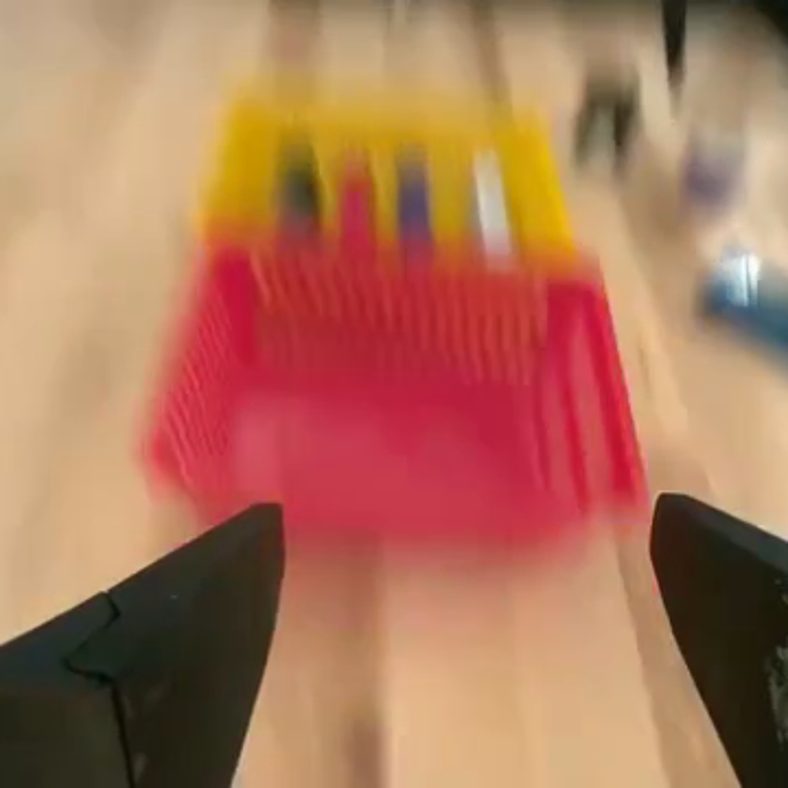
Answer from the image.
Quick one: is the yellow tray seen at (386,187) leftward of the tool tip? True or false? true
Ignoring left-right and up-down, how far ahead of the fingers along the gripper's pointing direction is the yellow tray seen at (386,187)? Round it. It's 29 centimetres.
